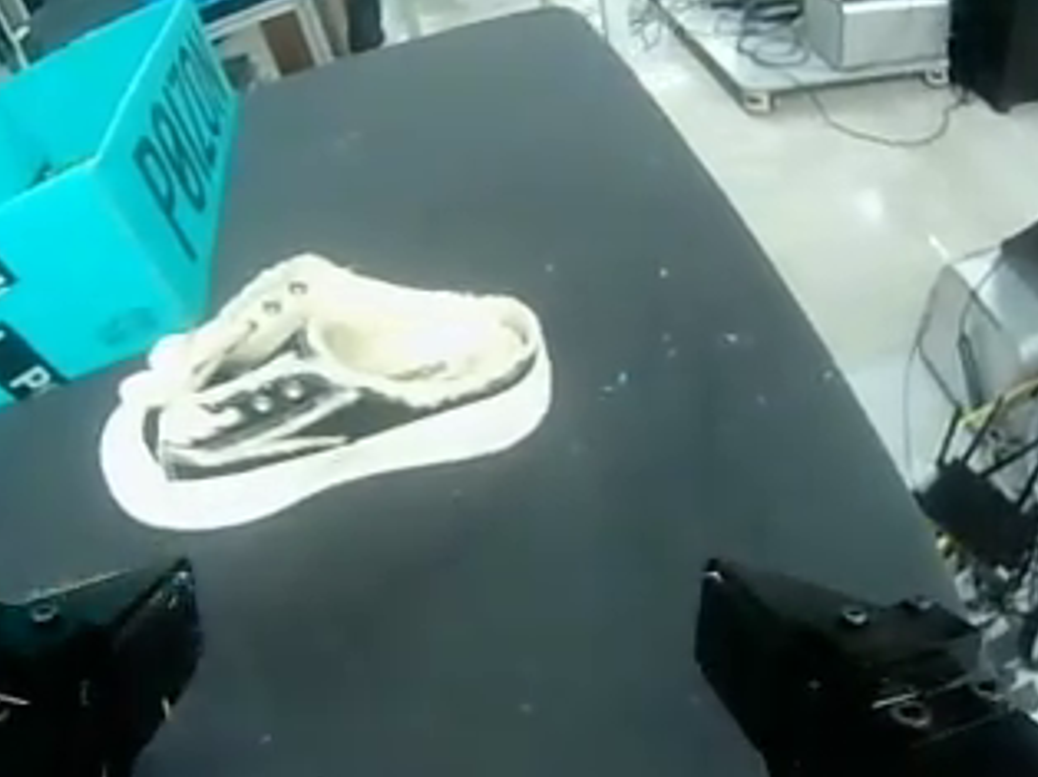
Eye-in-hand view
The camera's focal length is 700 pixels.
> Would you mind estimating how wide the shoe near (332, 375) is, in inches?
The width of the shoe near (332, 375) is 4.6 in.
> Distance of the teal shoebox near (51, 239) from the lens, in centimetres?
The camera sees the teal shoebox near (51, 239) at a depth of 40.3 cm.
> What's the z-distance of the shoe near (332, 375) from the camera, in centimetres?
The z-distance from the camera to the shoe near (332, 375) is 30.7 cm.
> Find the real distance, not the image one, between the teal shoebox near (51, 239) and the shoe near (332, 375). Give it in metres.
The straight-line distance between the teal shoebox near (51, 239) and the shoe near (332, 375) is 0.247 m.
